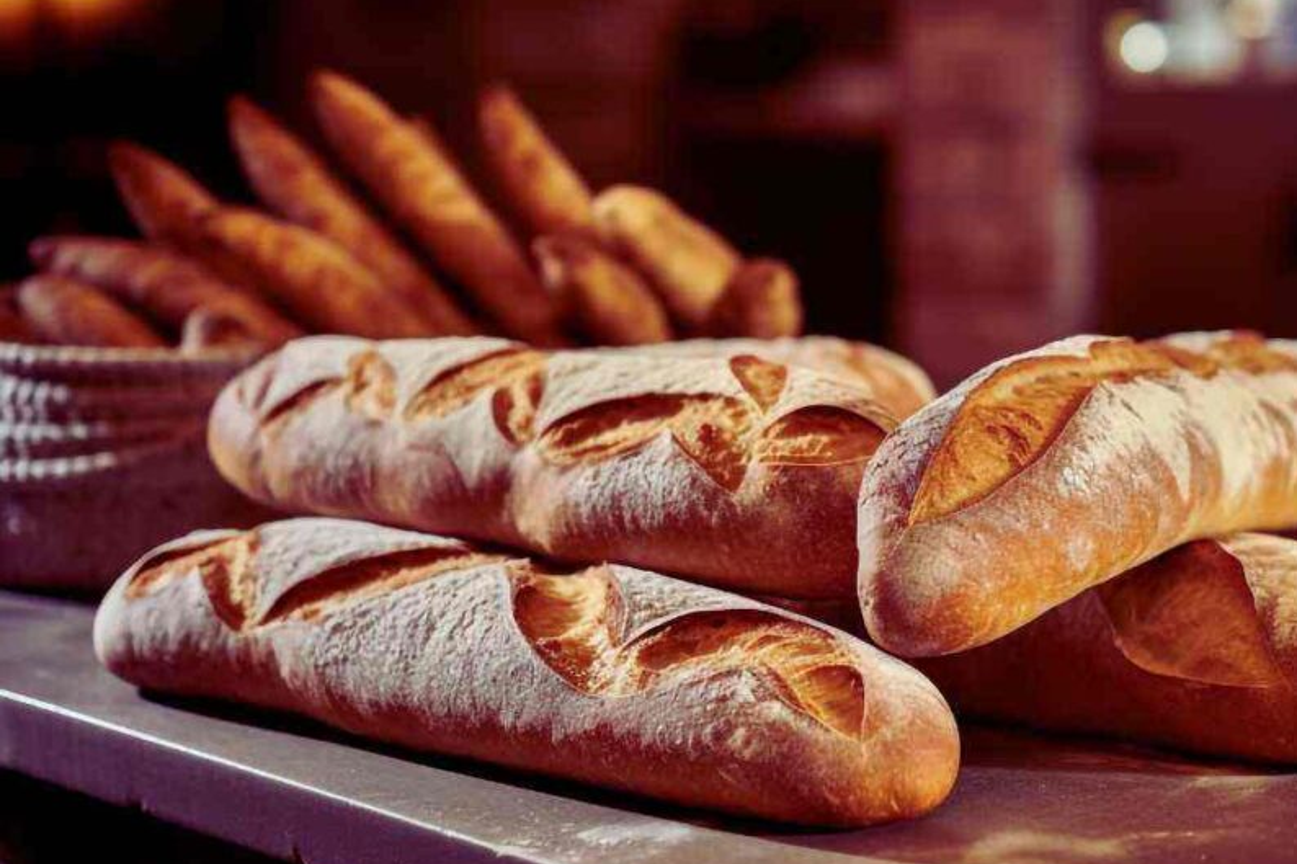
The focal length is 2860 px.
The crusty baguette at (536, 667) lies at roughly 106 cm from the camera.
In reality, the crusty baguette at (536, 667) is 7 cm wide.
